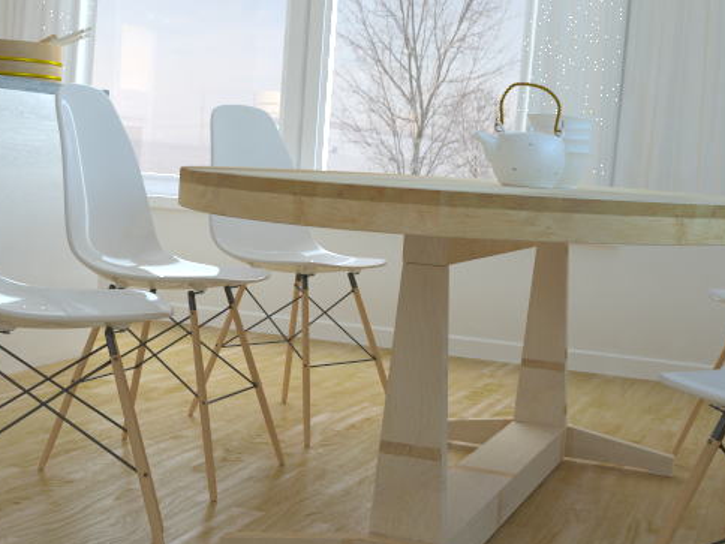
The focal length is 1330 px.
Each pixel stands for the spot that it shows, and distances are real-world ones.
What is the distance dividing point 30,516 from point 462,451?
4.36ft

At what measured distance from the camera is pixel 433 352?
235 cm

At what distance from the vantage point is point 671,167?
5.01 meters

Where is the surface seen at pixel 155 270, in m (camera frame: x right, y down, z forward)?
(-0.51, 0.00, 3.23)

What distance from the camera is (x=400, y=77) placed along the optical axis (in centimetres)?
549

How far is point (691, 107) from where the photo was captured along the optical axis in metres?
4.98

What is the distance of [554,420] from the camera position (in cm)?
356

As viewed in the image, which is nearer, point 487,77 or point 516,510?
point 516,510

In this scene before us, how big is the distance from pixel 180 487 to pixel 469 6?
298 cm

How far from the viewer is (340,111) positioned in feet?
18.3

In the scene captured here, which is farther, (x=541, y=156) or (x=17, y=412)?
(x=17, y=412)

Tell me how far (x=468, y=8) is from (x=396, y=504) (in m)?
3.36

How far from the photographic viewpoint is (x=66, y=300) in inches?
98.1

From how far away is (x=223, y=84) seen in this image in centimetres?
573

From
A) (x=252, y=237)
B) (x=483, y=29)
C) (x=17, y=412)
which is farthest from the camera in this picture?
(x=483, y=29)

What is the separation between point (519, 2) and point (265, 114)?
5.65 feet

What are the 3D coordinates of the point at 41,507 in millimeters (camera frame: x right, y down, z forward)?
(-666, 488, 2728)

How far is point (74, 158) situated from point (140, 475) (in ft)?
3.48

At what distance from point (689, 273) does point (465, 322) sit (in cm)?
88

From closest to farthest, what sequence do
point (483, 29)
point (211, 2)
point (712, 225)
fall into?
point (712, 225) < point (483, 29) < point (211, 2)

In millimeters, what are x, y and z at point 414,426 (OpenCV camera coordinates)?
(89, 271, 2374)

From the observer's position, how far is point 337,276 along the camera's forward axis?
5.53m

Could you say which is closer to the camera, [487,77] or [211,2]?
[487,77]
